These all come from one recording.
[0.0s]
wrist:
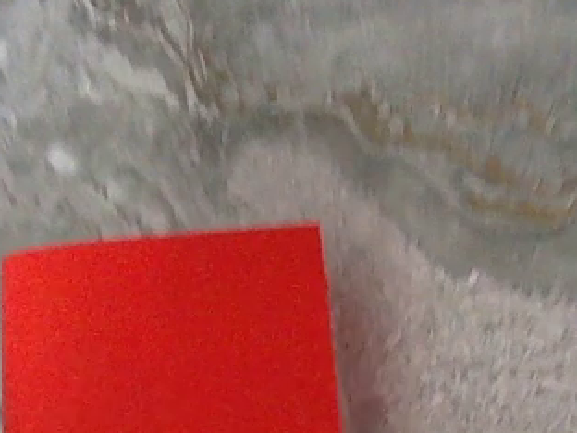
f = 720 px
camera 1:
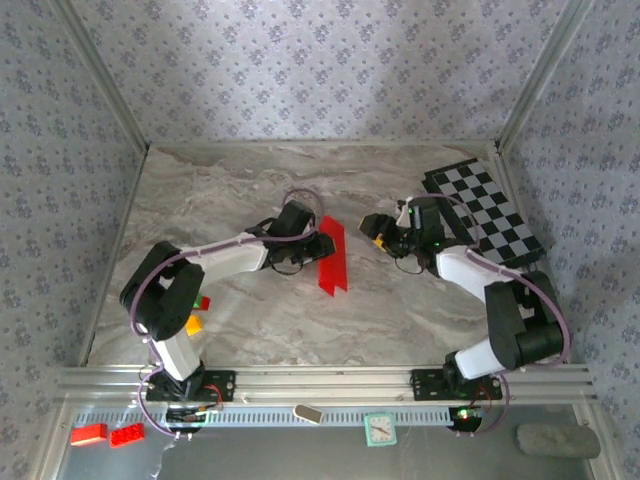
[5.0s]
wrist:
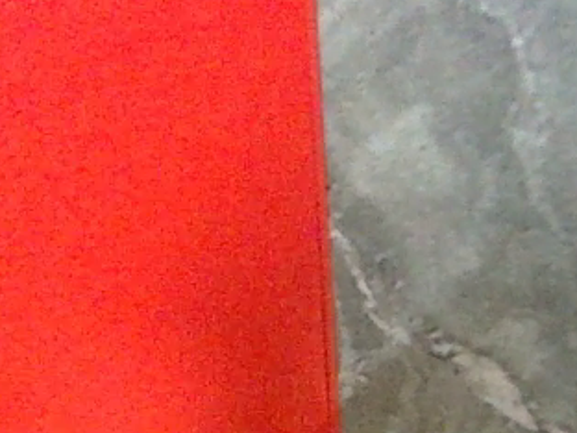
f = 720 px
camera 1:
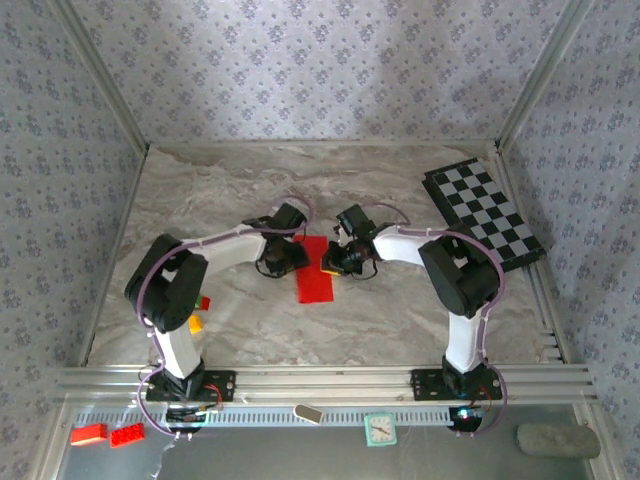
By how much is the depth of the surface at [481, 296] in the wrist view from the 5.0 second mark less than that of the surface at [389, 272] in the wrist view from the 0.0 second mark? 141 mm.
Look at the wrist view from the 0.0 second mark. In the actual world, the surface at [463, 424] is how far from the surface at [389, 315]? Approximately 36 mm.
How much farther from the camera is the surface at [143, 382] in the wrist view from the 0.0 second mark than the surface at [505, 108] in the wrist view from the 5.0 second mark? 122 mm.
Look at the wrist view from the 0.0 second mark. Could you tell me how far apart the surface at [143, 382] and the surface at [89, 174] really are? Approximately 176 mm.
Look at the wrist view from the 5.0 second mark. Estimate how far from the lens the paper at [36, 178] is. Approximately 82 mm.
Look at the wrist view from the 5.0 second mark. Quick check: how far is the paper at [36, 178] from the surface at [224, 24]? Approximately 30 mm.
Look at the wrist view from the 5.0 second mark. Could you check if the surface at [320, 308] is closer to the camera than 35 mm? No.
